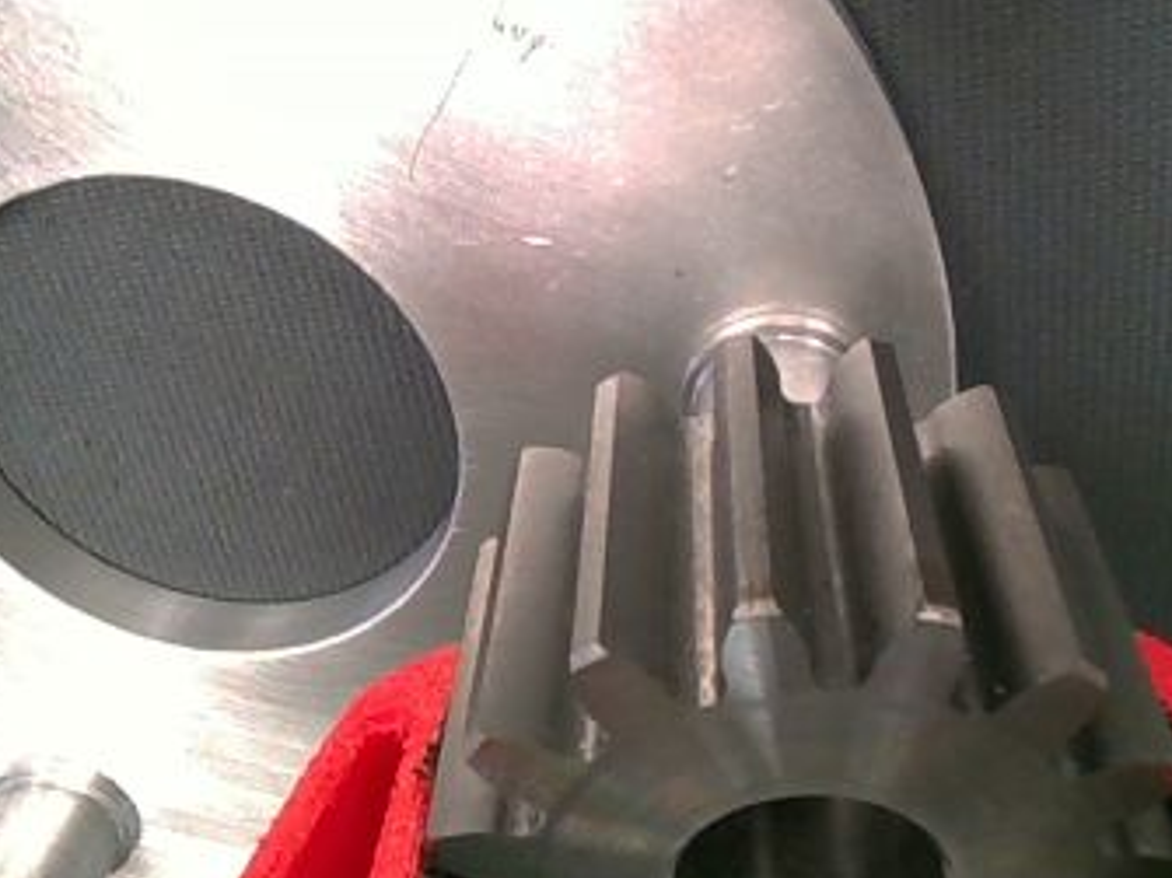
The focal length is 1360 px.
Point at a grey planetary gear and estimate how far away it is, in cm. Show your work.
Location: (806, 767)
Endpoints: (453, 713), (1159, 713)
Size in pixels = 1159 - 453 = 706 px
Physical size ≈ 3.8 cm
Distance from the camera = focal length · physical size / size in pixels = 1360 · 3.8 / 706 = 7.3 cm
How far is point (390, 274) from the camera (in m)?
0.106
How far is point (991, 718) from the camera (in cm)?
6.8
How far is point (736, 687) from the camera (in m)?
0.068
